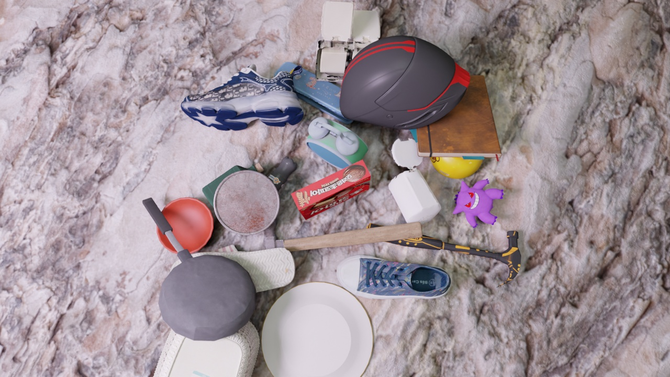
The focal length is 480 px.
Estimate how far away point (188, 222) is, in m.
1.009
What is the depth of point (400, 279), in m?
0.925
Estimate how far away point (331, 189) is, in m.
0.960
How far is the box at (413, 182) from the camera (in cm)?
98.8
